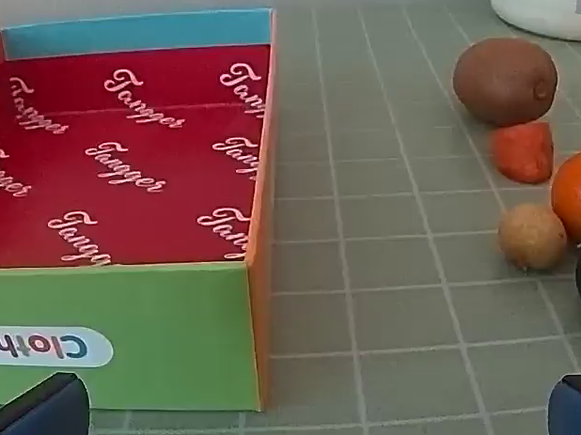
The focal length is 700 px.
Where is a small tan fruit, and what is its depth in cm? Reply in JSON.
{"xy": [531, 235], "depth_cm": 25.2}
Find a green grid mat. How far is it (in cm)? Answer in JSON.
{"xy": [379, 240], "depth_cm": 28.4}
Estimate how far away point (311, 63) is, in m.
0.45
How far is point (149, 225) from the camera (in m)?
0.29
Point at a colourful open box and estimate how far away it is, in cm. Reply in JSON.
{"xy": [22, 315], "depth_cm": 18.0}
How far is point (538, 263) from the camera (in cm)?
25.5
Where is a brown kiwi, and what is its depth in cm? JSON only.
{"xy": [506, 80], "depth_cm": 34.4}
